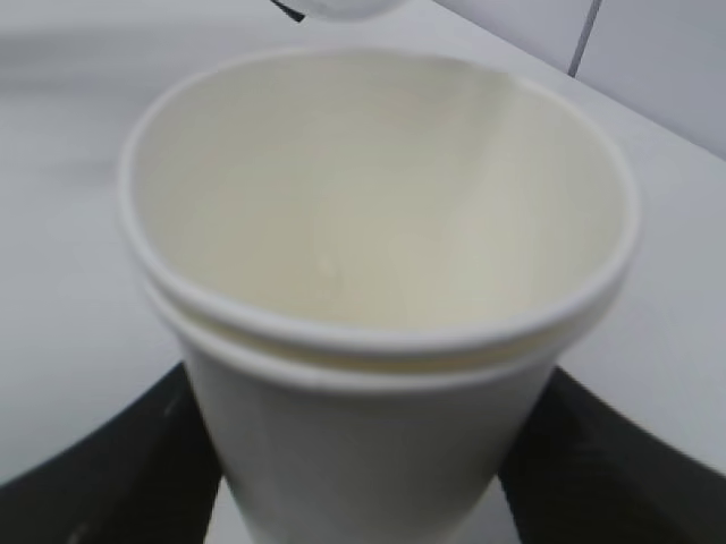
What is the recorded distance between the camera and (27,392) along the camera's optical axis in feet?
0.56

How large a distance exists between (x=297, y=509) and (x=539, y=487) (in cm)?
4.0

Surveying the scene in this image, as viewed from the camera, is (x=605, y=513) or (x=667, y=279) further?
(x=667, y=279)

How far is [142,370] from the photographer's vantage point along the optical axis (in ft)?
0.59

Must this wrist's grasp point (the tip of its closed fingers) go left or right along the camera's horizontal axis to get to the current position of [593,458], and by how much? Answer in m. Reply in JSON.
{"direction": "right", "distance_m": 0.032}

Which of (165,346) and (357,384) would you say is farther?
(165,346)

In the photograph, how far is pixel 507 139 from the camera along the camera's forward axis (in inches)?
3.91

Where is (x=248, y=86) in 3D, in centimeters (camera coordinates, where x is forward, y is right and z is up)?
(9.7, -2.0, 2.8)

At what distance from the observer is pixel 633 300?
0.23m

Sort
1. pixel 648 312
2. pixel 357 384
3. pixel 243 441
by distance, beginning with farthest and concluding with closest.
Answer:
1. pixel 648 312
2. pixel 243 441
3. pixel 357 384

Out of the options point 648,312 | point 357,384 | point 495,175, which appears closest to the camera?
point 357,384

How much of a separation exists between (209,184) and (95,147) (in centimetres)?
23.5

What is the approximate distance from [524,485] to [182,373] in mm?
64

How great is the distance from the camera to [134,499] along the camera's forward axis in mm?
67

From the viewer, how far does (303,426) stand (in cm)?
6.6

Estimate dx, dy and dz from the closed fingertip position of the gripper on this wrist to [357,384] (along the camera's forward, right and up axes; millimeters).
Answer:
(-62, 0, 11)

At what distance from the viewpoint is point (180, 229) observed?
0.298 ft

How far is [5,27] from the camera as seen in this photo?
431mm

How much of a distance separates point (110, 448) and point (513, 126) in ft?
0.26

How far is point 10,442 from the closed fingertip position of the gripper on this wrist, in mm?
109

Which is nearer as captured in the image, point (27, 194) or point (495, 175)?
point (495, 175)

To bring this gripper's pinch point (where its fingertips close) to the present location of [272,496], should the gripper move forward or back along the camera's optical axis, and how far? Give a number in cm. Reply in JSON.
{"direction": "back", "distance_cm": 3.2}

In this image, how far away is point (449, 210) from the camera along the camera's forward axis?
11.2cm

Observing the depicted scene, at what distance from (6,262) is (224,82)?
0.17 metres

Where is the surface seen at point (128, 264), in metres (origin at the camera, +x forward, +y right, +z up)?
(0.223, -0.094, -0.005)

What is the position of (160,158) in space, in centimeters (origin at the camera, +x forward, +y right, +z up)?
(8.4, -3.1, 1.4)

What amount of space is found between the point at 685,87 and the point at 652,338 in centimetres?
22.5
